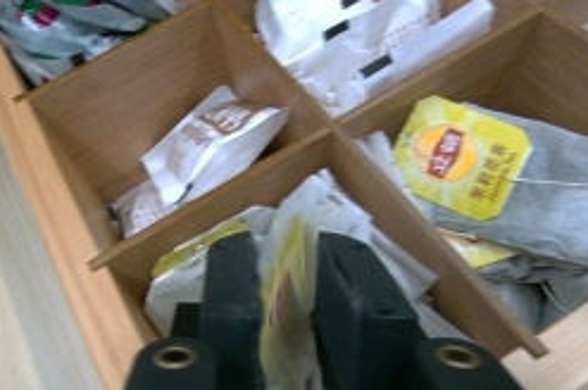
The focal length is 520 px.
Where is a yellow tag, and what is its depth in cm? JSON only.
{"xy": [463, 151], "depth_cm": 13.8}
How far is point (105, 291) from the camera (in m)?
0.12
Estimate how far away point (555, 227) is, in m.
0.13
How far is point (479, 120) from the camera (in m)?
0.14
